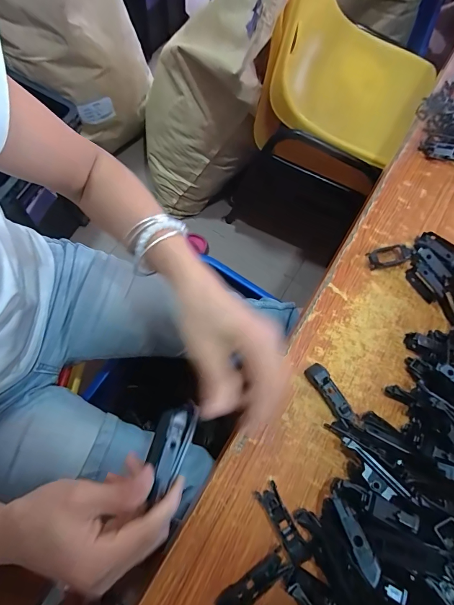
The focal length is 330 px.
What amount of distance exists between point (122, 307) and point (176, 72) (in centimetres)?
57.2

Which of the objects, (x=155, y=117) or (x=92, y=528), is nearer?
(x=92, y=528)

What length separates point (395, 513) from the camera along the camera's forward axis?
0.263 metres

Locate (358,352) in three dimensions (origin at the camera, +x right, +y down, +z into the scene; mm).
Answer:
(143, 55, 355)

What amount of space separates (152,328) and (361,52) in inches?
27.86

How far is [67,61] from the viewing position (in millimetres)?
740

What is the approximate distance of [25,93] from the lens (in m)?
0.273

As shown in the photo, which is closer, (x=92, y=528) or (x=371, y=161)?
(x=92, y=528)

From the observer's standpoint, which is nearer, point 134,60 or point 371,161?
point 371,161

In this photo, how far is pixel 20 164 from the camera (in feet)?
0.950

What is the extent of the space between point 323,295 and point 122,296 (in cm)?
27.6

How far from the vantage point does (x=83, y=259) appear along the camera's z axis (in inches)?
18.52

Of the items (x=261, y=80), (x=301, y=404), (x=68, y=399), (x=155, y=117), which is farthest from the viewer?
(x=155, y=117)

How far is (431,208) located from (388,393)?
24.5 centimetres

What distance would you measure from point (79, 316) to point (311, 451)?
0.336m

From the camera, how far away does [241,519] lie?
297 mm

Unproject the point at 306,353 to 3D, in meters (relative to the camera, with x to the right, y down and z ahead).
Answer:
(0.085, 0.055, 0.349)

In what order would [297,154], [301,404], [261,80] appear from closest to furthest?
[301,404], [261,80], [297,154]

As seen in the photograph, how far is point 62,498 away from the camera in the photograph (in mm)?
221

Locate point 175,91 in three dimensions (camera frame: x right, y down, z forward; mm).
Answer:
(-117, -478, 764)

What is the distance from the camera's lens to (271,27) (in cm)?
50.6

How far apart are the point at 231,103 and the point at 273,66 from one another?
11.2cm

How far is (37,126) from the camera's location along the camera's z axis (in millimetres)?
289
